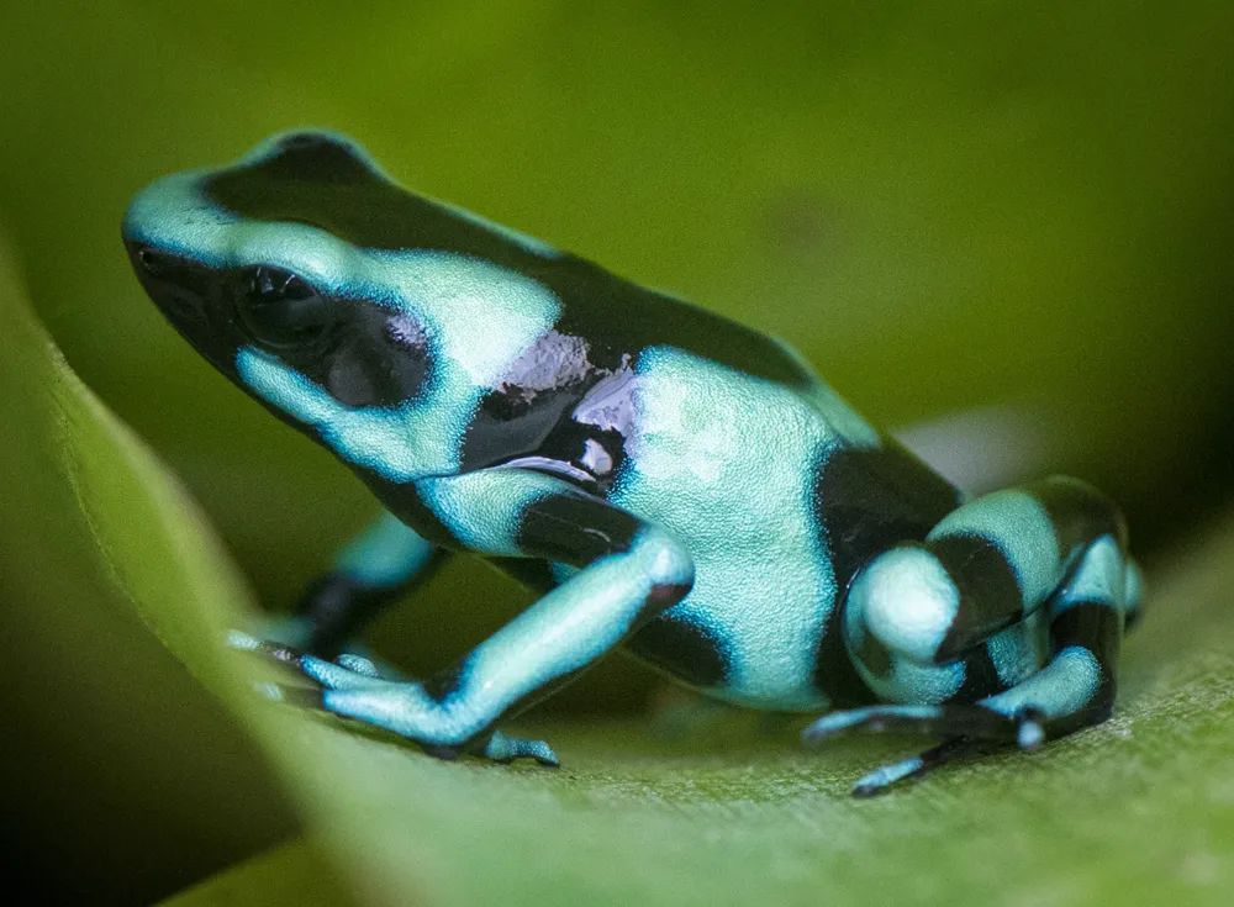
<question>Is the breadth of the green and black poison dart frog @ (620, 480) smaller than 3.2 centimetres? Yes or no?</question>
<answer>yes</answer>
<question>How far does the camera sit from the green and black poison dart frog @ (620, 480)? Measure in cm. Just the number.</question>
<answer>5.8</answer>
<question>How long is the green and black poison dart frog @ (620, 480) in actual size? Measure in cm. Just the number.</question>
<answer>3.4</answer>
